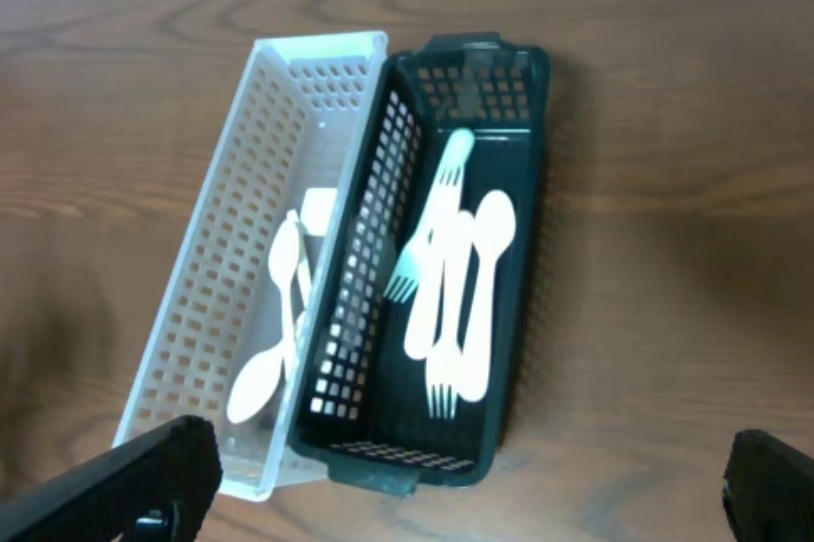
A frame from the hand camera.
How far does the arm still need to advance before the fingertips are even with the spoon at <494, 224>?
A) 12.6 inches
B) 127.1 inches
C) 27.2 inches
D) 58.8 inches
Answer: A)
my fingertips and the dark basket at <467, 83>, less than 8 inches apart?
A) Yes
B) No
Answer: B)
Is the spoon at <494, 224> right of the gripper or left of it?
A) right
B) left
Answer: A)
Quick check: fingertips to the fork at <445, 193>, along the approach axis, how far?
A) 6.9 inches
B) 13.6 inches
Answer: B)
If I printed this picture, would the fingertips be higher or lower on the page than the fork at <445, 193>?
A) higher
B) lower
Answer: B)
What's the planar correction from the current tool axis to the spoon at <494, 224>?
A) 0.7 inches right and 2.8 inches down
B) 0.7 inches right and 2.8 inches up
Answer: A)
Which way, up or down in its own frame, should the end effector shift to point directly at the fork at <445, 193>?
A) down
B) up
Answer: A)
